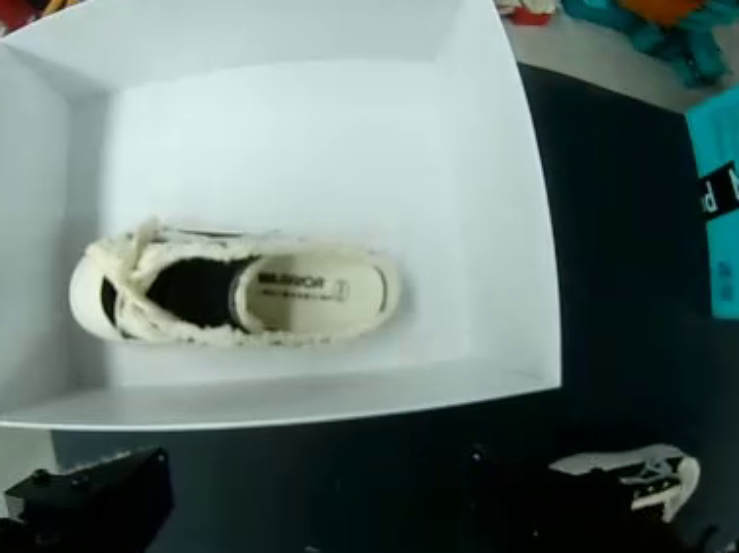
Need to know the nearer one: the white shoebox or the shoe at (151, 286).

The shoe.

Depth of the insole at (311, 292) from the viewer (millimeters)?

Approx. 317 mm.

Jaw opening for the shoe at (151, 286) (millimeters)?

Approx. 71 mm.

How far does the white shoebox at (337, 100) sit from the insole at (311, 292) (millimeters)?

Approx. 180 mm.

